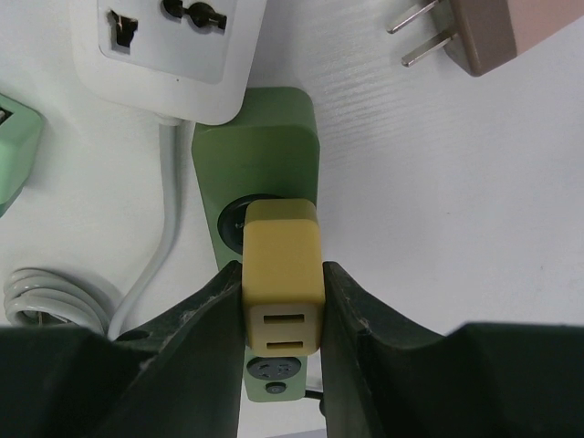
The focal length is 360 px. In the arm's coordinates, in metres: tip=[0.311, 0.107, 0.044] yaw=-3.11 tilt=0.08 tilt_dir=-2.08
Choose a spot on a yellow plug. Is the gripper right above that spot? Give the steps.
Yellow plug: at (283, 282)
Going straight down, the gripper lands at: (283, 261)
Gap right in the picture ~ -0.001 m
Gap up in the picture ~ 0.029 m (measured in the arm's xy plane; from this camera angle, the point appears below the landing spot)
Picture right, in the arm's axes = (cos(yaw), sin(yaw)) = (cos(-3.11), sin(-3.11)) = (-1.000, -0.032)
Picture up, in the arm's axes = (-sin(yaw), cos(yaw)) = (0.032, -1.000)
Move = gap right * picture right + gap up * picture up = -0.001 * (-1.000, -0.032) + 0.029 * (0.032, -1.000) = (0.002, -0.029) m
Goal = tip + move = (0.311, 0.107) + (0.002, -0.029) = (0.313, 0.078) m
Distance to move = sqrt(0.002**2 + (-0.029)**2) = 0.029 m
Lined up (within 0.02 m)? 0.029 >= 0.02, so no
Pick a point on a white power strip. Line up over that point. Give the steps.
White power strip: at (177, 68)
Going straight down, the gripper lands at: (283, 261)
Gap right in the picture ~ -0.029 m
Gap up in the picture ~ 0.078 m
Picture right, in the arm's axes = (cos(yaw), sin(yaw)) = (cos(-3.11), sin(-3.11)) = (-1.000, -0.032)
Picture up, in the arm's axes = (-sin(yaw), cos(yaw)) = (0.032, -1.000)
Move = gap right * picture right + gap up * picture up = -0.029 * (-1.000, -0.032) + 0.078 * (0.032, -1.000) = (0.031, -0.077) m
Goal = tip + move = (0.311, 0.107) + (0.031, -0.077) = (0.342, 0.030) m
Distance to move = sqrt(0.031**2 + (-0.077)**2) = 0.083 m
Lined up to begin with (within 0.02 m)? 0.083 >= 0.02, so no
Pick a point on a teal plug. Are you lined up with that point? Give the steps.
Teal plug: at (21, 123)
Going straight down, the gripper lands at: (283, 261)
Gap right in the picture ~ -0.094 m
Gap up in the picture ~ 0.051 m
Picture right, in the arm's axes = (cos(yaw), sin(yaw)) = (cos(-3.11), sin(-3.11)) = (-1.000, -0.032)
Picture up, in the arm's axes = (-sin(yaw), cos(yaw)) = (0.032, -1.000)
Move = gap right * picture right + gap up * picture up = -0.094 * (-1.000, -0.032) + 0.051 * (0.032, -1.000) = (0.096, -0.048) m
Goal = tip + move = (0.311, 0.107) + (0.096, -0.048) = (0.407, 0.059) m
Distance to move = sqrt(0.096**2 + (-0.048)**2) = 0.107 m
Lined up (within 0.02 m)? 0.107 >= 0.02, so no
